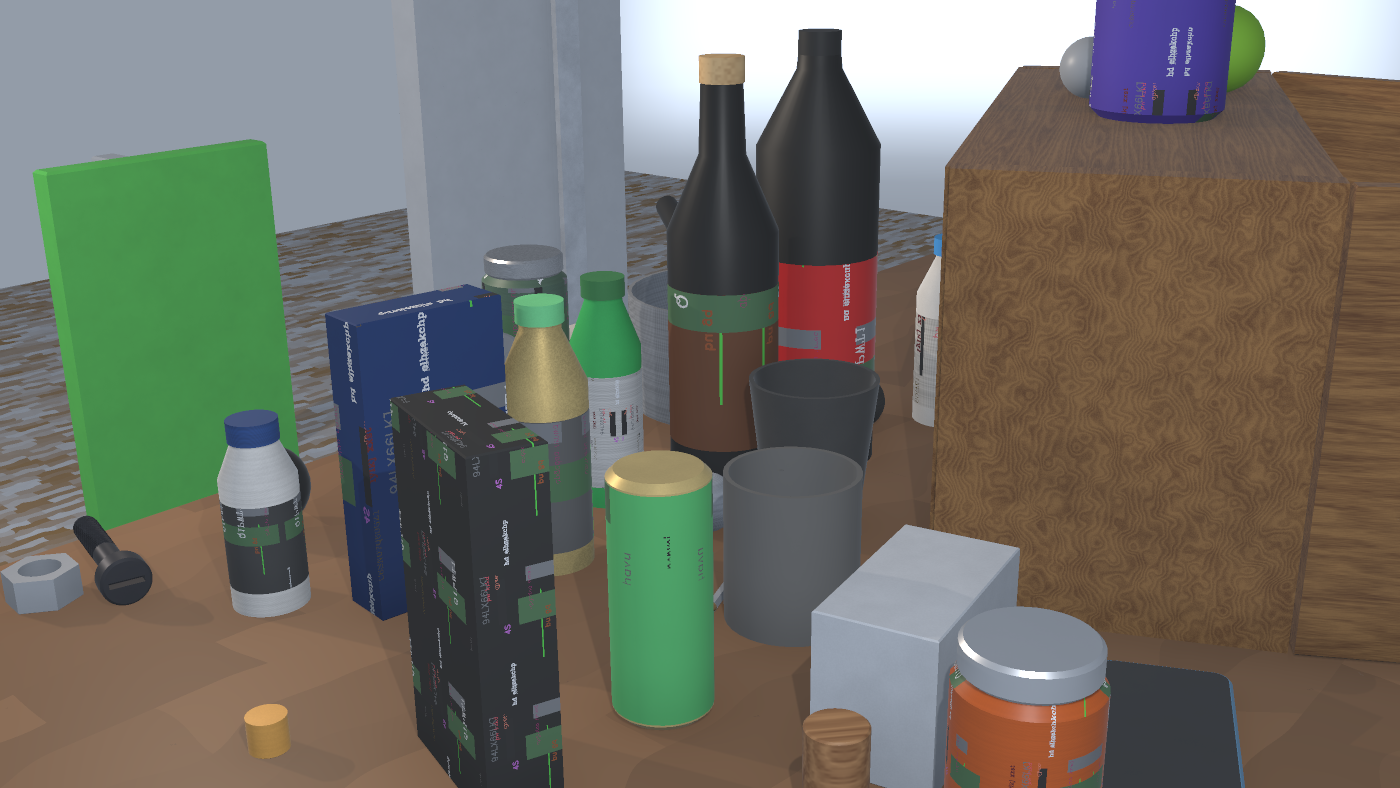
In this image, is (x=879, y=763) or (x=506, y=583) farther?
(x=879, y=763)

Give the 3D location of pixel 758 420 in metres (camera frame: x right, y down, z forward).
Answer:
(0.037, 0.017, 0.932)

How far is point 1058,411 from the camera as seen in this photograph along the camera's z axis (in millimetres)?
797

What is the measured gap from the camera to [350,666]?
31.55 inches

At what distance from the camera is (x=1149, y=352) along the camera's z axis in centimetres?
77.4

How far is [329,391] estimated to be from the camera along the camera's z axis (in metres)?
3.986

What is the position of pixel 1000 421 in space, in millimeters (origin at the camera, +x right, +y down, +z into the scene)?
(167, 15, 808)

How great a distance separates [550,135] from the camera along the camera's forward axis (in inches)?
127.58

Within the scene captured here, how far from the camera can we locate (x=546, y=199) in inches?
128.77

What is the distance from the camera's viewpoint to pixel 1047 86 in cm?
110.4

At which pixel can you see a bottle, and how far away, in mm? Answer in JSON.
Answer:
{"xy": [720, 279], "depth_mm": 956}

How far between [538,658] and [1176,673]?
34.6 centimetres

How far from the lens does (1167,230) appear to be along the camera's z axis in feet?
2.465

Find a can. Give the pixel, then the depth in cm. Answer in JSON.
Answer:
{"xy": [660, 588], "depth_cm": 70.7}

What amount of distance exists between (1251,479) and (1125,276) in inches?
5.11

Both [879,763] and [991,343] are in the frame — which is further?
[991,343]

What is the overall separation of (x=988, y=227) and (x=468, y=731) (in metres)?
0.372

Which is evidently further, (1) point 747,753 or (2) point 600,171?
(2) point 600,171

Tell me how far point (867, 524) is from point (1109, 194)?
30.9 cm
